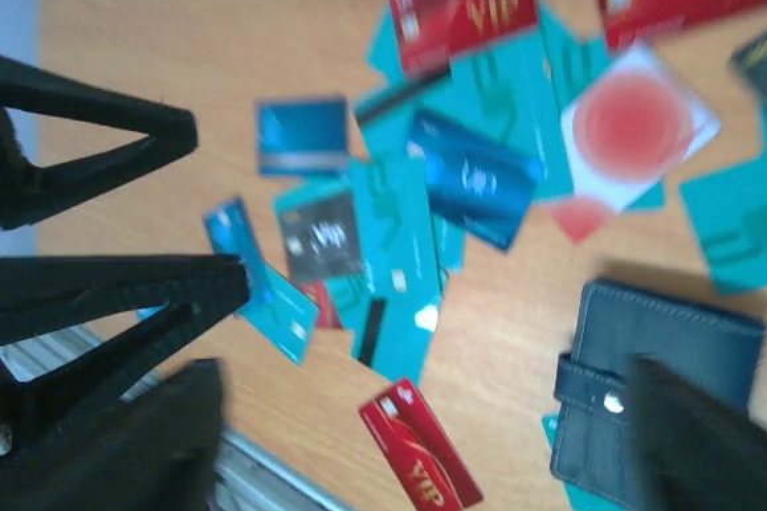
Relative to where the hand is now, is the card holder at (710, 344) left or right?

right

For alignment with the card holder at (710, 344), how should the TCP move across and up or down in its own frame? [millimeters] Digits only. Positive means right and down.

(122, 79)

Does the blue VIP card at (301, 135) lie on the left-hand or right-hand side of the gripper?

left

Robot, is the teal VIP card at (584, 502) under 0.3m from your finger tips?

Yes

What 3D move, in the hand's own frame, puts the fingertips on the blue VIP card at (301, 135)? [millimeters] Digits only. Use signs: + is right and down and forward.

(-84, 42, 268)

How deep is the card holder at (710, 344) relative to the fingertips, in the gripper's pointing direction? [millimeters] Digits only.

101

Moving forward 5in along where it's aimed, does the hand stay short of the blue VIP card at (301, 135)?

Yes

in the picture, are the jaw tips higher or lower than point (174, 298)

Lower

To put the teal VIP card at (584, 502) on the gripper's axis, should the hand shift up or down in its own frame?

down

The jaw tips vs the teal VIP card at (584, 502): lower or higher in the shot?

Higher

